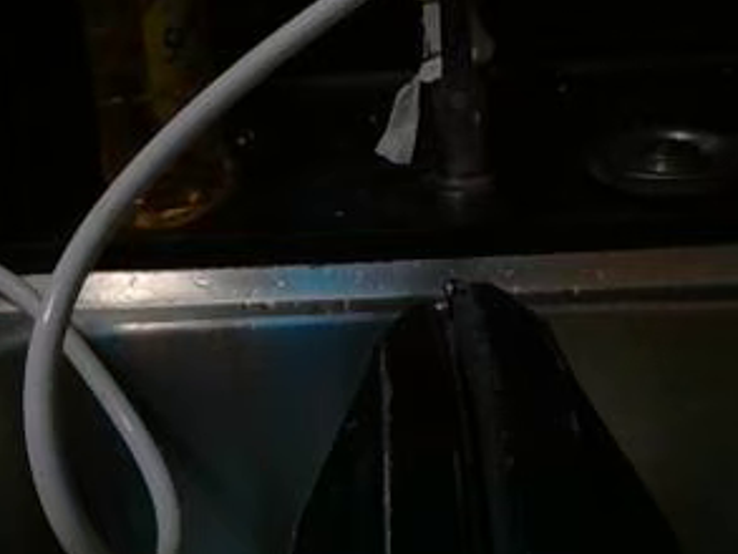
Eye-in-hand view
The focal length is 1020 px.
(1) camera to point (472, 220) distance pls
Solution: 19.5 inches.
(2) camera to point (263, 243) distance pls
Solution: 19.9 inches.
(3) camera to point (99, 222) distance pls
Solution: 14.0 inches.
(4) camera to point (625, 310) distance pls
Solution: 17.8 inches.
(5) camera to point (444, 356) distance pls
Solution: 3.5 inches.
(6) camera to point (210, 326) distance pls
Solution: 18.9 inches.
